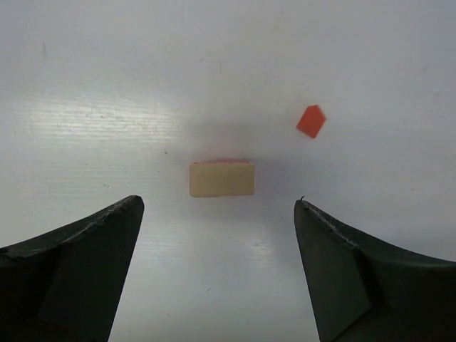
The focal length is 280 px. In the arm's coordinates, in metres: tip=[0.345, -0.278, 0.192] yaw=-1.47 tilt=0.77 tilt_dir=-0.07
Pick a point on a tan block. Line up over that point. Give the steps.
Tan block: pixel (212, 179)
Spot straight below the gripper: (202, 177)
Offset right in the image ≈ 0.009 m
Offset up in the image ≈ -0.002 m
Image right, in the arm's axes = (cos(yaw), sin(yaw)) = (cos(-1.47), sin(-1.47)) = (0.101, -0.995)
Image up, in the arm's axes = (-sin(yaw), cos(yaw)) = (0.995, 0.101)
Move = offset right × image right + offset up × image up = 0.009 × (0.101, -0.995) + (-0.002) × (0.995, 0.101) = (-0.001, -0.009) m
Goal = tip + move = (0.345, -0.278) + (-0.001, -0.009) = (0.344, -0.287) m
Length of the move = √((-0.001)² + (-0.009)²) = 0.009 m
Lined up to begin with (within 0.02 m)? 0.009 < 0.02, so yes
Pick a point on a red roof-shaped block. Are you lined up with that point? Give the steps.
Red roof-shaped block: pixel (312, 120)
Spot straight below the gripper: (202, 177)
Offset right in the image ≈ 0.132 m
Offset up in the image ≈ 0.057 m
Image right, in the arm's axes = (cos(yaw), sin(yaw)) = (cos(-1.47), sin(-1.47)) = (0.101, -0.995)
Image up, in the arm's axes = (-sin(yaw), cos(yaw)) = (0.995, 0.101)
Move = offset right × image right + offset up × image up = 0.132 × (0.101, -0.995) + 0.057 × (0.995, 0.101) = (0.070, -0.126) m
Goal = tip + move = (0.345, -0.278) + (0.070, -0.126) = (0.415, -0.404) m
Length of the move = √(0.070² + (-0.126)²) = 0.144 m
Lined up (within 0.02 m)? 0.144 ≥ 0.02, so no
